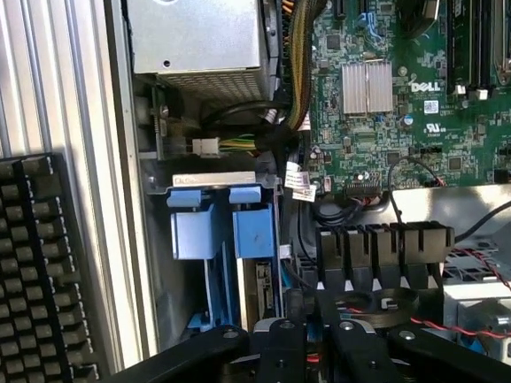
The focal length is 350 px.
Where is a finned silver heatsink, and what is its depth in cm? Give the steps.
Position in the image: (367, 80)
Edge pixels: (366, 62), (368, 113)
Span in the image = √((368 - 366)² + (113 - 62)²) = 51 px
True span ≈ 4.4 cm
Depth = focal length × true span / span in the image = 350 × 4.4 / 51 = 30.2 cm
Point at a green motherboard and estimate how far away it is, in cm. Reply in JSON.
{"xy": [469, 138], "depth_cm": 32.3}
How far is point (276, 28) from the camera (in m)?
0.286
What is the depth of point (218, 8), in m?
0.167
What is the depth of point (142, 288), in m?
0.180
